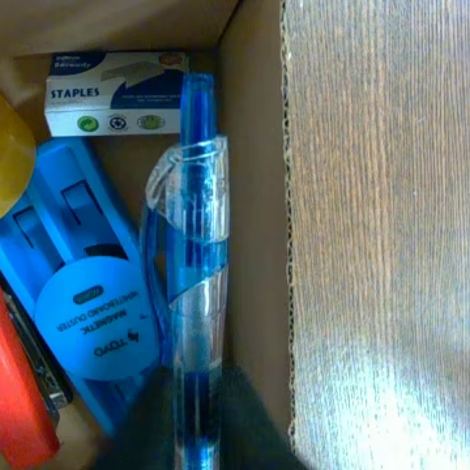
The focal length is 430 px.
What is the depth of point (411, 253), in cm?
20.7
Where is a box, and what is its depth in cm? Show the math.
Location: (112, 93)
Endpoints: (115, 52), (115, 133)
Size in the image = 133 - 52 = 81 px
Physical size ≈ 3.0 cm
Depth = focal length · physical size / size in the image = 430 · 3.0 / 81 = 15.9 cm
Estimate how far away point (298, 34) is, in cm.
17.8
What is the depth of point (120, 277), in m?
0.168
